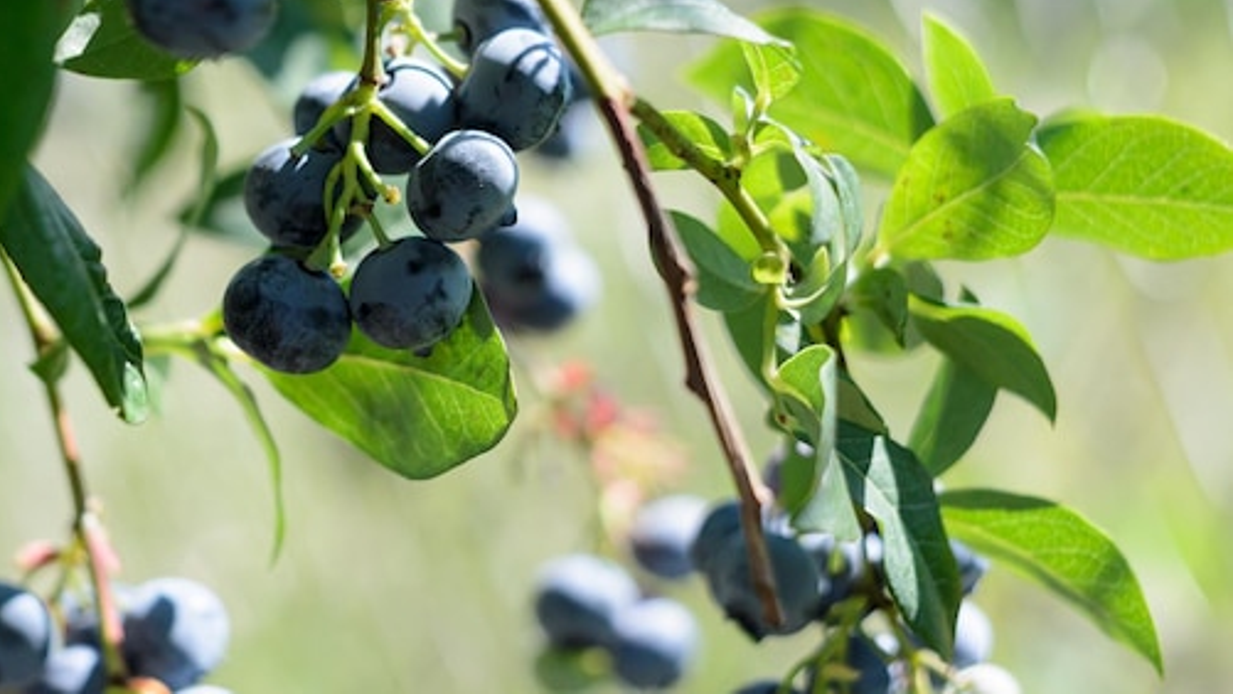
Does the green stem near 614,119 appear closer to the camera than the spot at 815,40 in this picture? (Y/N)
Y
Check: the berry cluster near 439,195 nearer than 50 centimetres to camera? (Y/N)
Y
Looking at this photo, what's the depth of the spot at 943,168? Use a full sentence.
Measured from the camera, the spot at 943,168 is 36.9 centimetres away.
